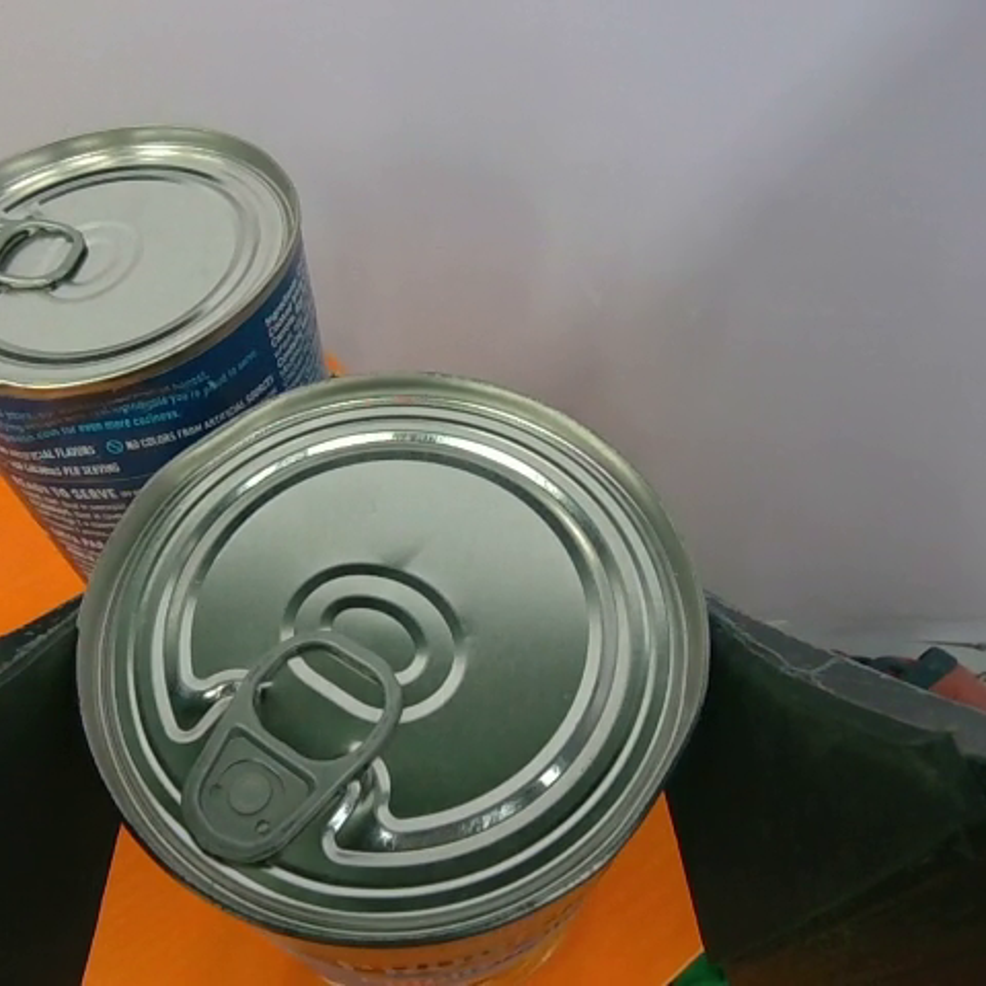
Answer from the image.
### With only the camera's flash as light, would the toppled can seen at (x=395, y=635) receive less flash light than the blue Progresso can seen at (x=103, y=296)?
no

### A stop to keep the blue Progresso can seen at (x=103, y=296) from being dragged toward the gripper should go on which side of the blue Progresso can seen at (x=103, y=296), left or right, in the camera's view?
right

### If a gradient fades the image to black at its bottom edge, which of the blue Progresso can seen at (x=103, y=296) or the toppled can seen at (x=395, y=635) would be dimmed more?
the toppled can

### If a robot misplaced the blue Progresso can seen at (x=103, y=296) onto the toppled can seen at (x=395, y=635)'s location, which direction in the image fixes it, right or left?
left

